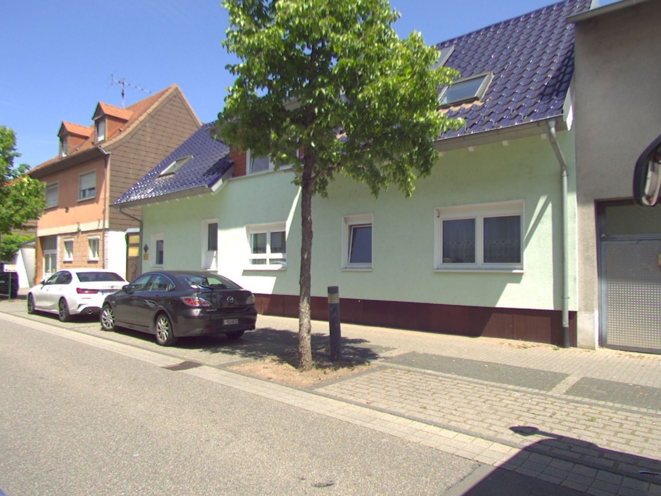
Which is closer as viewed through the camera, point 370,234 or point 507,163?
point 507,163

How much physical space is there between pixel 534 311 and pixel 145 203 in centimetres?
1428

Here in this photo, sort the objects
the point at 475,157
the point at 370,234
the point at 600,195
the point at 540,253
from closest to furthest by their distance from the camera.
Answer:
the point at 600,195
the point at 540,253
the point at 475,157
the point at 370,234

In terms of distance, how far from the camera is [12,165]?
2012cm

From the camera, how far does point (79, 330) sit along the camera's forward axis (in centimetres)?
1089

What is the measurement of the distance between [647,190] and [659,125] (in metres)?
1.07

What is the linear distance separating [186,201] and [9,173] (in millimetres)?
9054

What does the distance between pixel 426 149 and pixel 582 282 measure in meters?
4.41

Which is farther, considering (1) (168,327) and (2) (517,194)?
(2) (517,194)

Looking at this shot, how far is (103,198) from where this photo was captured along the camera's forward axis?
70.7 ft

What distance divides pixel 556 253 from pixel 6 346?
418 inches

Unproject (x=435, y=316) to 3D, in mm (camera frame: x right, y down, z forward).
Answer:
(2408, 1525, 10237)

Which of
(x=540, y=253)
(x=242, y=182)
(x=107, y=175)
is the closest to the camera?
(x=540, y=253)

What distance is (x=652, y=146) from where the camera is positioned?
25.6ft

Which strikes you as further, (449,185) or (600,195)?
(449,185)

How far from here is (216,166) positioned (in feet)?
52.0

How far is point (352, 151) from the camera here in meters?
6.71

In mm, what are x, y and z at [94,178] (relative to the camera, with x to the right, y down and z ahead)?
(-11795, -3385, 22423)

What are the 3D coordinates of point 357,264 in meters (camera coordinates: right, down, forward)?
(0.72, 0.42, 11.95)

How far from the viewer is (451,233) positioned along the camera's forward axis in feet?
34.3

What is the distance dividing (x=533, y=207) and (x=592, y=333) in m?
2.54

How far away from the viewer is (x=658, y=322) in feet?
25.9

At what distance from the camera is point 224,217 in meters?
15.5
